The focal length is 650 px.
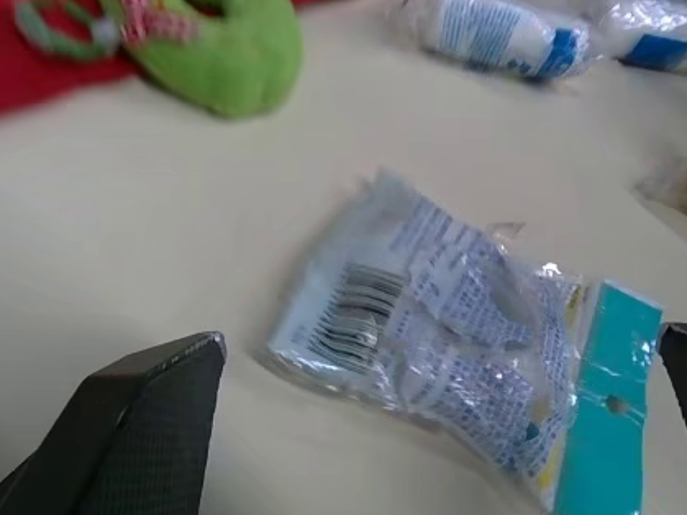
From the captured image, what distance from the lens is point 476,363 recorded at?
15.3cm

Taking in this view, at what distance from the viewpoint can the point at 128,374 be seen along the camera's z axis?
0.253 ft

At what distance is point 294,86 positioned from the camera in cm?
21.1

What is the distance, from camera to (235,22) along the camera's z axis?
0.192 m

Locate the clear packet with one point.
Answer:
(463,337)

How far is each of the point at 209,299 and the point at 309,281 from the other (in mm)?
23

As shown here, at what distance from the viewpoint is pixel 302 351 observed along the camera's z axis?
142 millimetres

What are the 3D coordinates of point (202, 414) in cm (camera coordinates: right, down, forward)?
(-2.0, 2.3, 9.4)

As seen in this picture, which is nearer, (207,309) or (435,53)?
(207,309)

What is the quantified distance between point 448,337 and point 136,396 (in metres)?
0.096

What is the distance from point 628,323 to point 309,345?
94 mm

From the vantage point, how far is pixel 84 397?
0.074 metres

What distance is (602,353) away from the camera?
0.168 metres

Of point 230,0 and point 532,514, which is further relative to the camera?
point 230,0

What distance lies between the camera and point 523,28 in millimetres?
245

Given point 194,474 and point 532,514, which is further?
point 532,514

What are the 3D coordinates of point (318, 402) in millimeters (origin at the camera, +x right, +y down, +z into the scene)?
(-5, 31, 139)

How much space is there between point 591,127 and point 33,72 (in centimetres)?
19.9
